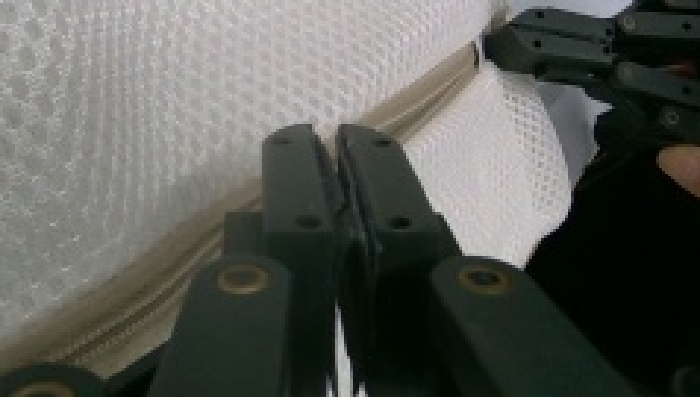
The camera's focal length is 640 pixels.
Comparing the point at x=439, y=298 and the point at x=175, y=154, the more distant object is the point at x=175, y=154.
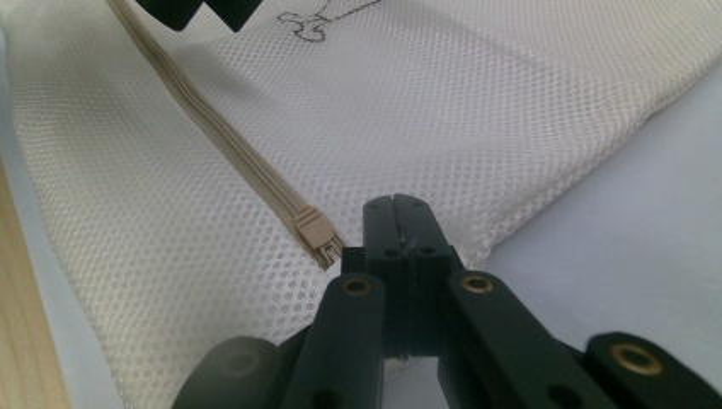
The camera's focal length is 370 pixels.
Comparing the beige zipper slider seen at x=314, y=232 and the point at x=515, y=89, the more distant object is the point at x=515, y=89.
